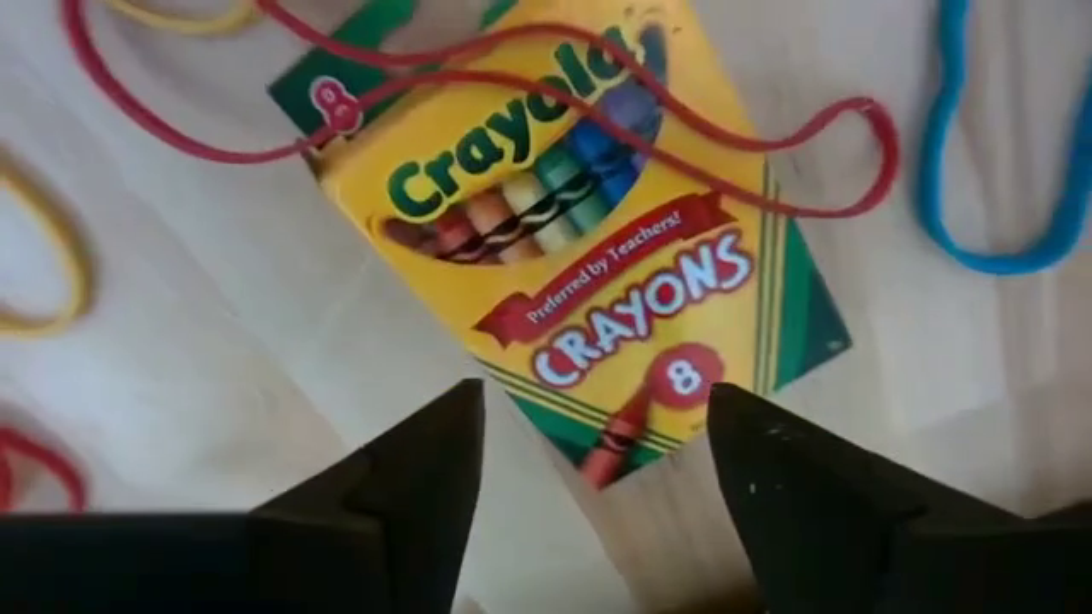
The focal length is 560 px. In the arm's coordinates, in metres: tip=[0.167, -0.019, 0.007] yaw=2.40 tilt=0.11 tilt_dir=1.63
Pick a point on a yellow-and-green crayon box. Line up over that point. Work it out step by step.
Yellow-and-green crayon box: at (572, 256)
Going straight down, the gripper lands at: (590, 368)
Offset right in the picture ≈ -0.005 m
Offset up in the picture ≈ 0.026 m
Picture right, in the arm's axes = (cos(yaw), sin(yaw)) = (cos(2.40), sin(2.40)) = (-0.737, 0.675)
Picture up, in the arm's axes = (-sin(yaw), cos(yaw)) = (-0.675, -0.737)
Move = offset right * picture right + offset up * picture up = -0.005 * (-0.737, 0.675) + 0.026 * (-0.675, -0.737) = (-0.014, -0.023) m
New position = tip + move = (0.167, -0.019) + (-0.014, -0.023) = (0.153, -0.042) m
Distance to move = sqrt((-0.014)^2 + (-0.023)^2) = 0.027 m
Already lined up (within 0.02 m)? 0.027 >= 0.02, so no
